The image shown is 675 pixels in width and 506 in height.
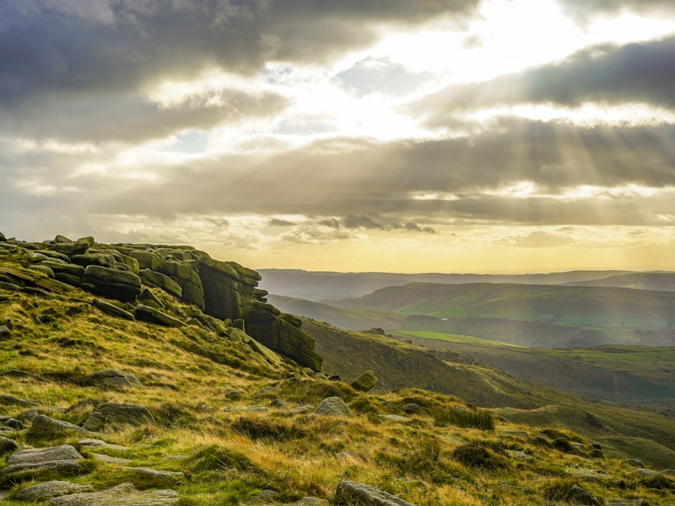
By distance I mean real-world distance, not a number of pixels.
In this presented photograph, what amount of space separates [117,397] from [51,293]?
2867 cm

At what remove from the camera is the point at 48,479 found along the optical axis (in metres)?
11.1

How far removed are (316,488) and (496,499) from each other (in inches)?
314

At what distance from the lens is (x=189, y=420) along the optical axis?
2034 cm

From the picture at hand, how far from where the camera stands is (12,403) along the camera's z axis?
19.2 m

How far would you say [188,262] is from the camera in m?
76.1

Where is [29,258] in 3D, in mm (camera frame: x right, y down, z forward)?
(-39069, 711, 55256)

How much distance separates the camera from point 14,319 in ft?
118

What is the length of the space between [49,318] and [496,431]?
3968 cm

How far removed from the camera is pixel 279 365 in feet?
201

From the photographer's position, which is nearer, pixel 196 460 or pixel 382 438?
pixel 196 460

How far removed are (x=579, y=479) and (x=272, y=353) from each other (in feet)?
162

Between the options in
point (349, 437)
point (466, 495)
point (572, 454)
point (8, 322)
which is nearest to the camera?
point (466, 495)

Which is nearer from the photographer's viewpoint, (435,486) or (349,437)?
(435,486)

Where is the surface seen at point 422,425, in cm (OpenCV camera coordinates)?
(579, 1177, 2953)

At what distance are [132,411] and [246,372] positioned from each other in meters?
28.9

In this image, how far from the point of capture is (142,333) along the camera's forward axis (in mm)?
45768

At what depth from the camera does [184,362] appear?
4137cm

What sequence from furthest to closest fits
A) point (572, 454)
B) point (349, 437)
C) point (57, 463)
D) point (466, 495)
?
1. point (572, 454)
2. point (349, 437)
3. point (466, 495)
4. point (57, 463)

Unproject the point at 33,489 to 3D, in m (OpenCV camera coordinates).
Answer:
(-7.00, 5.45, 10.00)

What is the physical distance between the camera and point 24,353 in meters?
30.1

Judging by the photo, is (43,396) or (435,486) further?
(43,396)

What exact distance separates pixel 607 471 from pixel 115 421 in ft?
85.9
